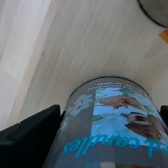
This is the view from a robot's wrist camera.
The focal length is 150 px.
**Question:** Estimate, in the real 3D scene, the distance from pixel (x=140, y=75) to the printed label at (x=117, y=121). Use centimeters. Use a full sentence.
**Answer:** The Euclidean distance from pixel (x=140, y=75) to the printed label at (x=117, y=121) measures 7.1 centimeters.

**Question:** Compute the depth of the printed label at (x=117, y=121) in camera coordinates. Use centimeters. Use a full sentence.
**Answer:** The camera is separated from the printed label at (x=117, y=121) by 6.5 centimeters.

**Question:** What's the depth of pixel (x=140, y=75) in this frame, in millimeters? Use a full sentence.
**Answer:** The camera is separated from pixel (x=140, y=75) by 124 millimeters.

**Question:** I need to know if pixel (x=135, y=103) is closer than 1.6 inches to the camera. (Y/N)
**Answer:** N

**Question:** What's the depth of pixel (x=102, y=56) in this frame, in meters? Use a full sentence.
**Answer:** The range from the camera to pixel (x=102, y=56) is 0.124 meters.

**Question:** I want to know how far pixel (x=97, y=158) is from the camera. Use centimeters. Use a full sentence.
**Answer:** Pixel (x=97, y=158) has a depth from the camera of 5.2 centimeters.

